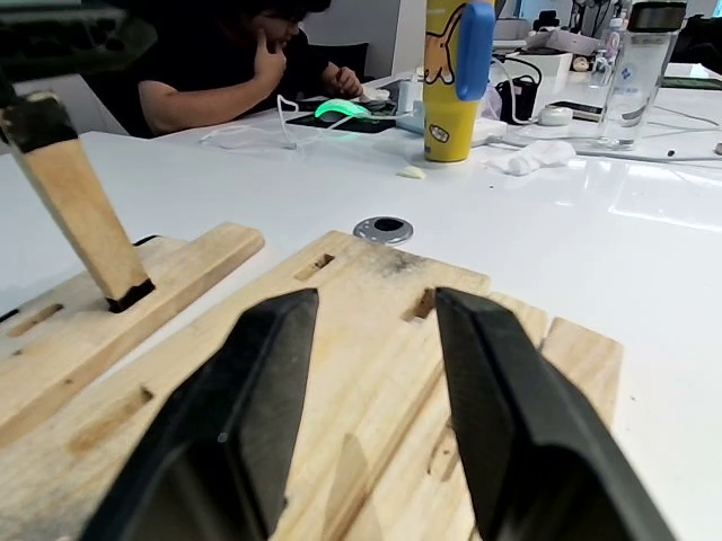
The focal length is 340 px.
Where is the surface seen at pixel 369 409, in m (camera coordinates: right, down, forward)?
(0.002, 0.053, 0.148)

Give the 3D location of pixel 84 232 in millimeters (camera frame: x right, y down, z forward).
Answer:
(-153, -29, 186)

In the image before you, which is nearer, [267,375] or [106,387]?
[267,375]

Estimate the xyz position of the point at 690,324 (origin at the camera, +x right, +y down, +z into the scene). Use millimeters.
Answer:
(207, 24, 217)

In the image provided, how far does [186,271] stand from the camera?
252 mm

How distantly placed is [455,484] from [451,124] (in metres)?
0.47

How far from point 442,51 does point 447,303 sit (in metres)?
0.45

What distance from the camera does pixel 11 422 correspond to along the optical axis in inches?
6.09

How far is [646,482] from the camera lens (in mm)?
141

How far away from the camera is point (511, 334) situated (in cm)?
6.9

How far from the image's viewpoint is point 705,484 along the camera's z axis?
0.14 meters

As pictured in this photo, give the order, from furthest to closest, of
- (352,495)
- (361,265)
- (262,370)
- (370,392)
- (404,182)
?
1. (404,182)
2. (361,265)
3. (370,392)
4. (352,495)
5. (262,370)

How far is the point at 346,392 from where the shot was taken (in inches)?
6.12

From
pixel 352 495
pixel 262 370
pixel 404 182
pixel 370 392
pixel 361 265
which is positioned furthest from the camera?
pixel 404 182

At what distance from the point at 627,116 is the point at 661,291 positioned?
39.2 cm

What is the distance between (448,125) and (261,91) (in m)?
0.52

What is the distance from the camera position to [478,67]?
1.280 feet

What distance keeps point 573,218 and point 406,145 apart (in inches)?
12.81

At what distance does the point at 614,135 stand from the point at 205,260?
596 mm

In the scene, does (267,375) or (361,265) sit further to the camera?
(361,265)

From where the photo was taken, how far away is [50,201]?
17.1 centimetres

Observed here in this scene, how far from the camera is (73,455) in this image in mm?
137

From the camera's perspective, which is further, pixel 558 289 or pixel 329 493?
pixel 558 289
